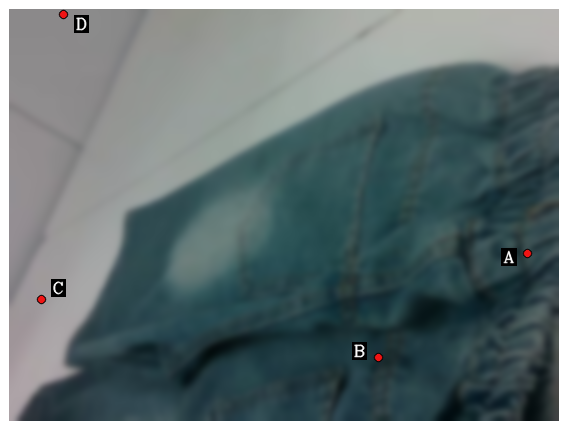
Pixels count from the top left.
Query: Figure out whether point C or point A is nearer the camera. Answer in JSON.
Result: {"value": "point A"}
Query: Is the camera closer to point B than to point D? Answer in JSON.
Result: {"value": true}
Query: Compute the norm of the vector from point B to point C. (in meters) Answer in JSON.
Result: {"value_m": 0.659}
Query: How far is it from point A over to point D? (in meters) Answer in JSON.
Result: {"value_m": 1.076}
